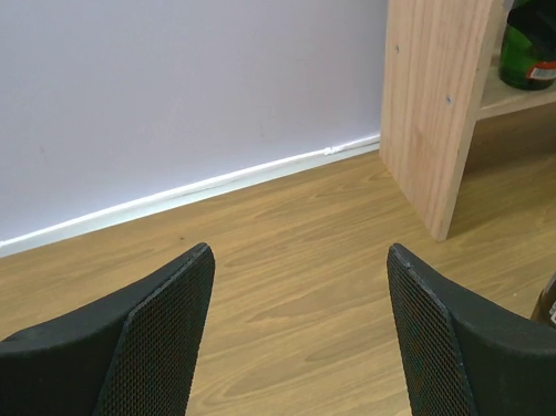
Distance from the fingertips to the green bottle at (524, 70): 40 cm.
